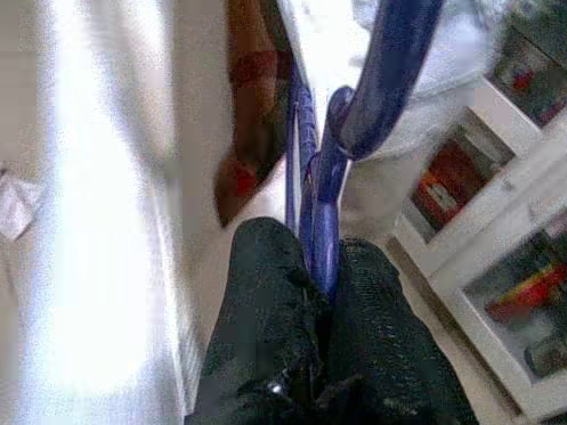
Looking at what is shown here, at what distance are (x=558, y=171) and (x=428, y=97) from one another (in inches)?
21.89

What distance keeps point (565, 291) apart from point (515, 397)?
0.800ft

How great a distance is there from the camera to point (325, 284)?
76 mm

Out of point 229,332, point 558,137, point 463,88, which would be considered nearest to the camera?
point 229,332

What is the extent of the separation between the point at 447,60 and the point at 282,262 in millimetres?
279

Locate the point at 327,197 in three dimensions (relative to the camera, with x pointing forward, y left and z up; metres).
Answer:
(0.081, -0.008, 0.003)

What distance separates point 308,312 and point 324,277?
0.011m

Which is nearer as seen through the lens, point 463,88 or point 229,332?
point 229,332

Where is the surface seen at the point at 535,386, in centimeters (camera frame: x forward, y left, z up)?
(89.4, -48.7, -33.8)

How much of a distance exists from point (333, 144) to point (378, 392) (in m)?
0.037

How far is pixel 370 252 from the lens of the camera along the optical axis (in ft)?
0.272

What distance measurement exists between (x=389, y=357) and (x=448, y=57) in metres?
0.289

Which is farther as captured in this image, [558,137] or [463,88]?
[558,137]

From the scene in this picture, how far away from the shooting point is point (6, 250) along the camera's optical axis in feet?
2.757

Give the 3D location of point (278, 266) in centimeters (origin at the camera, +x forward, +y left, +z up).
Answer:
(7.4, 0.1, -0.9)

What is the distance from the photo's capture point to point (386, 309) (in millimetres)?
69

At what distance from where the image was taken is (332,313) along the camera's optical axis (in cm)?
7.3

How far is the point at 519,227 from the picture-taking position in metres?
0.837

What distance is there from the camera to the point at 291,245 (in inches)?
3.15

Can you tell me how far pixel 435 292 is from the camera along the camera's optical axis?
107.4 centimetres

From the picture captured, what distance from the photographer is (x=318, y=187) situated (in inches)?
3.21

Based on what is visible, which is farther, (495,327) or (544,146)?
(495,327)

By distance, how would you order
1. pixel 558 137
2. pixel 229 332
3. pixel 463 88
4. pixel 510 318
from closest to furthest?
1. pixel 229 332
2. pixel 463 88
3. pixel 558 137
4. pixel 510 318
